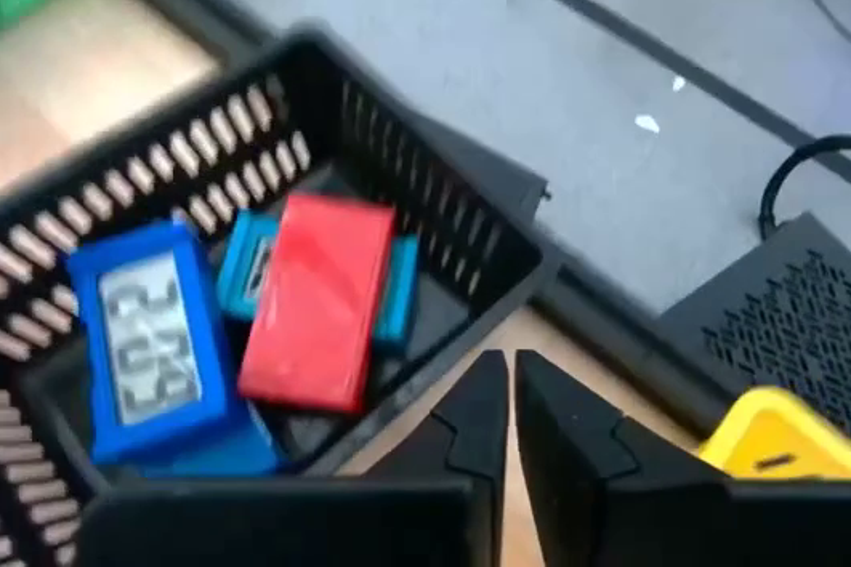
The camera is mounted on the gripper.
[request] If the image is cropped to the columns between its left edge and the blue block at (393, 327)'s center, is the blue rectangular digital clock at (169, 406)'s center inside the crop?
[reply] yes
[request] If this image were projected onto a thin screen and watched from behind the screen, would the blue rectangular digital clock appear to the left or right of the smooth red block at (303, 364)?
[reply] right
